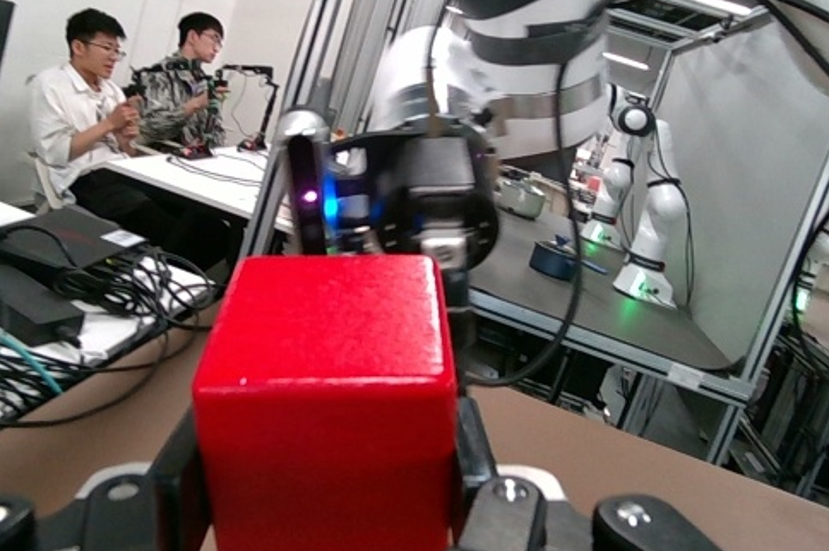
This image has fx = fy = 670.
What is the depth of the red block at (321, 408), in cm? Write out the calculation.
Actual size ≈ 4.7 cm
Edges: (196, 410), (454, 407)
Size in the image = sqrt((454 - 196)^2 + (410 - 407)^2) = 258 px
Distance = focal length * actual size / size in the image = 670 * 4.7 / 258 = 12.2 cm
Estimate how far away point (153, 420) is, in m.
0.79
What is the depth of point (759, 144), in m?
2.18
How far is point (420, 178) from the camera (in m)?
0.34
